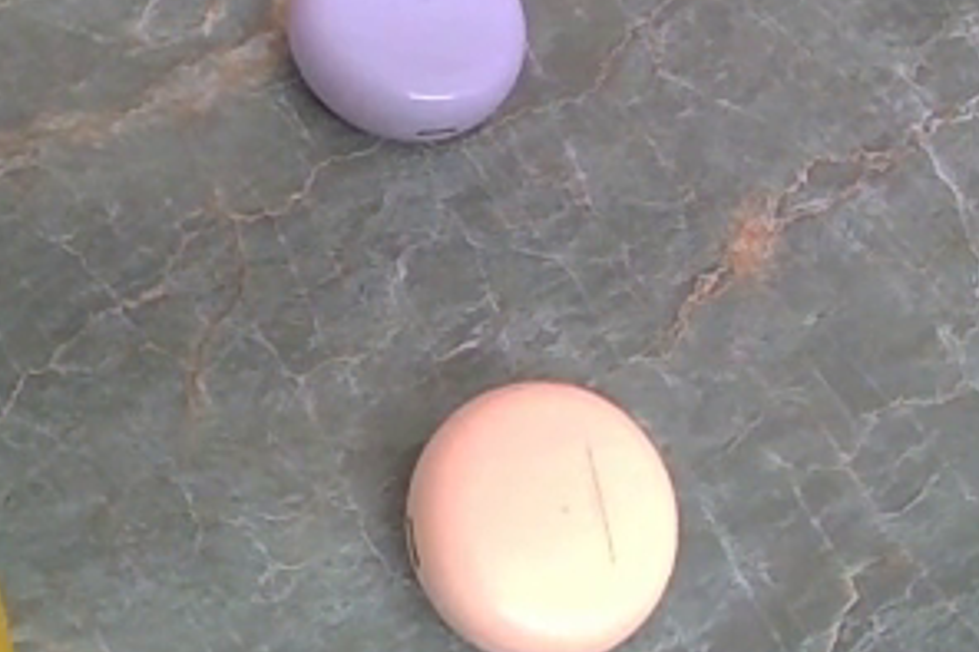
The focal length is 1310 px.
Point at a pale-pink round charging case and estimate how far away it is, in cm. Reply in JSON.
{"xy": [547, 524], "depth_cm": 22.5}
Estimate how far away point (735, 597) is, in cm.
25.3
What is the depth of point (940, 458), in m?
0.283
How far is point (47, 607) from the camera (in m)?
0.210
